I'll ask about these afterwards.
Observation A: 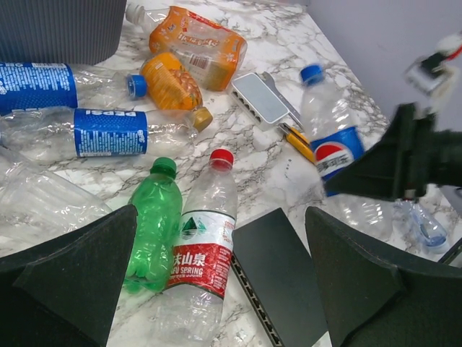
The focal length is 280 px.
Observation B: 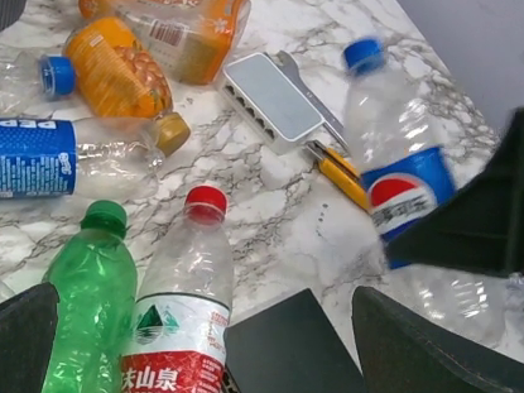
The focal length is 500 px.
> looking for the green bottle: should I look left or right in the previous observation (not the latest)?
Left.
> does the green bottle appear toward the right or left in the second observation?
Left.
